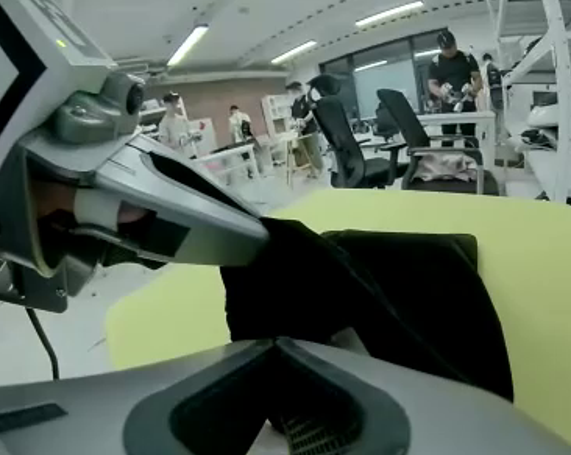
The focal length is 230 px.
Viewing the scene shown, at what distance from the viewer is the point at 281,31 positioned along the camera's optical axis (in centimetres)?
394.5

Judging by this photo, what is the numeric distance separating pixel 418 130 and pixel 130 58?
15.069 ft

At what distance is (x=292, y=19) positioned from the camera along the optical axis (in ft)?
11.39

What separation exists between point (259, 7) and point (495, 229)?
430.0 cm

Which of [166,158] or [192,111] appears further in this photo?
[192,111]

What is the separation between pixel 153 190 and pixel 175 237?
25 mm

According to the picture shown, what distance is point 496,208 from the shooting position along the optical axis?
0.35m

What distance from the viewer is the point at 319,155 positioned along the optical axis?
12.363ft

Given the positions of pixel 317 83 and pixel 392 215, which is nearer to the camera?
pixel 392 215

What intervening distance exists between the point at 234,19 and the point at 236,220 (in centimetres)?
453.9

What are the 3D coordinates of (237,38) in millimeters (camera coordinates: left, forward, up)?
(886, 3751, 3641)

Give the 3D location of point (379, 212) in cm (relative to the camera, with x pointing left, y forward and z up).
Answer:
(-19.3, 46.7, 3.0)

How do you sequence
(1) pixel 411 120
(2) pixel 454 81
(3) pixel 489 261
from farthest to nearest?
(2) pixel 454 81
(1) pixel 411 120
(3) pixel 489 261

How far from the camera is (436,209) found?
1.357ft

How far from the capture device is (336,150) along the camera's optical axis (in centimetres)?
164.1

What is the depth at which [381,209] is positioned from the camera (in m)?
0.48

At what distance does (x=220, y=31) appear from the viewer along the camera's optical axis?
333.5 cm

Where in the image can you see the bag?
(415,289)
